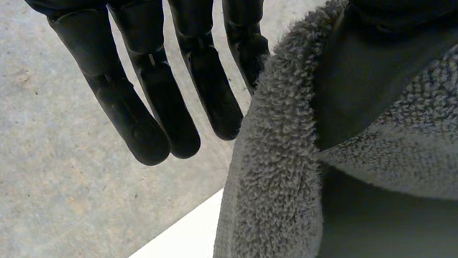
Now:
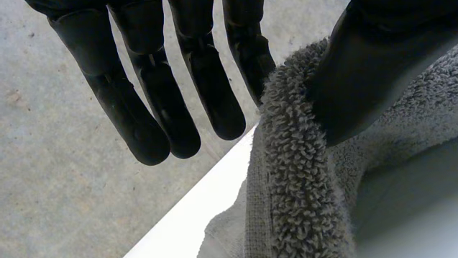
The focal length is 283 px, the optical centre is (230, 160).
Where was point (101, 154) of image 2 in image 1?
[106, 153]
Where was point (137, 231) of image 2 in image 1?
[132, 243]
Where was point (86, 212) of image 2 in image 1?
[80, 214]
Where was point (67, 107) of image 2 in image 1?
[78, 96]
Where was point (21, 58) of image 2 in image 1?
[37, 36]
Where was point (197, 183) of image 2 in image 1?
[206, 200]
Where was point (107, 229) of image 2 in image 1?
[99, 236]
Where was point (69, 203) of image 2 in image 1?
[63, 202]
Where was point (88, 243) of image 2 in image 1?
[76, 249]
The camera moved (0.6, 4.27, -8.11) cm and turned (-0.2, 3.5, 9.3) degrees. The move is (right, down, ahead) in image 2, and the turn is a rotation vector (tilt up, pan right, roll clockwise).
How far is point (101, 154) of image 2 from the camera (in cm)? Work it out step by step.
Same point in image 1: (106, 153)
Lens distortion: small
With the camera's turn undone = (106, 153) rotated by (0.2, -3.5, -9.3) degrees = (85, 174)
Shift in y = 174 - 154 = 20 px
Pixels from centre = 174 - 160 = 14 px
Depth = (focal length × move down - pixels from centre × move ahead) / shift = (283 × 4.27 - 14 × (-8.11)) / 20 = (1208.41 - (-113.54)) / 20 = 1321.95 / 20 = 66.1 cm
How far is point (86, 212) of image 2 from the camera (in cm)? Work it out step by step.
Same point in image 1: (80, 214)
Lens distortion: small
With the camera's turn undone = (80, 214) rotated by (0.2, -3.5, -9.3) degrees = (68, 241)
Shift in y = 241 - 212 = 29 px
Pixels from centre = 241 - 160 = 81 px
Depth = (focal length × move down - pixels from centre × move ahead) / shift = (283 × 4.27 - 81 × (-8.11)) / 29 = (1208.41 - (-656.91)) / 29 = 1865.32 / 29 = 64.3 cm
